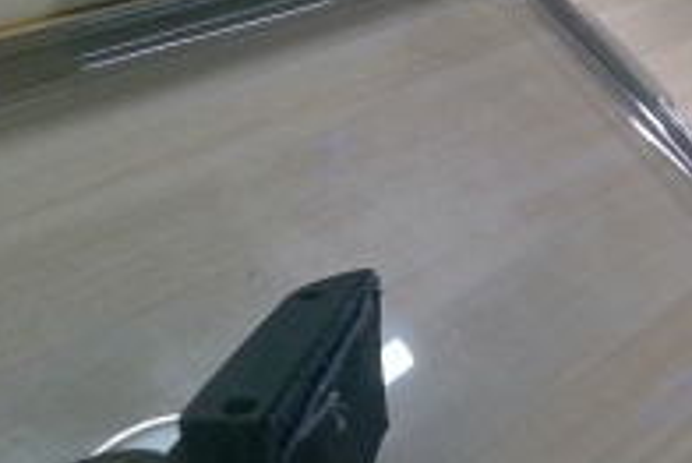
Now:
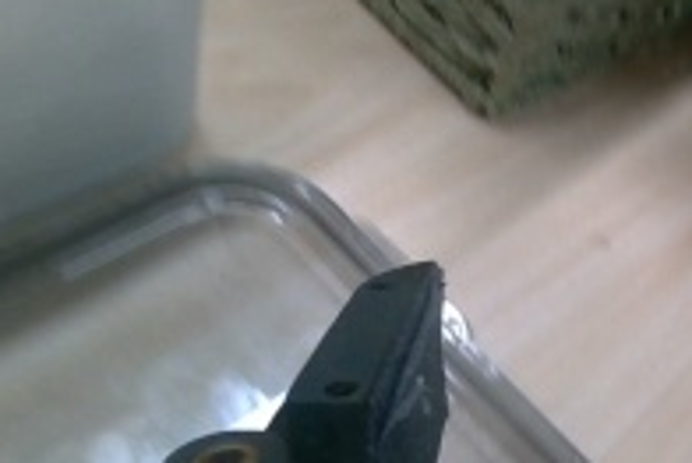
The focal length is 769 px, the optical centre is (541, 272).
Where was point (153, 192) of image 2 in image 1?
out of view
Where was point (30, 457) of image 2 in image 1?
[328, 129]
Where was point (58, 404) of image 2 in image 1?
[345, 96]
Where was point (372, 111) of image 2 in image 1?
out of view
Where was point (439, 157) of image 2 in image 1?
out of view
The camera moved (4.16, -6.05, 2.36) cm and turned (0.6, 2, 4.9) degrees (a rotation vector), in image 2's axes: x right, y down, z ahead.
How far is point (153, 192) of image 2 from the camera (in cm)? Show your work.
In image 1: out of view, so can't triangulate
Estimated depth: about 18.1 cm
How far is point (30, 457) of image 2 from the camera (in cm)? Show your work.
In image 1: (328, 129)
Lens distortion: small
Corrected for the turn = (328, 129) rotated by (-0.6, -2, -4.9) degrees = (288, 156)
Shift in y = 156 - 457 = -301 px
Pixels from centre = 156 - 272 = -116 px
Depth = (focal length * move down - pixels from centre * move ahead) / shift = (769 * (-6.05) - (-116) * 2.36) / (-301) = (-4652.45 - (-273.76)) / (-301) = -4378.69 / (-301) = 14.5 cm
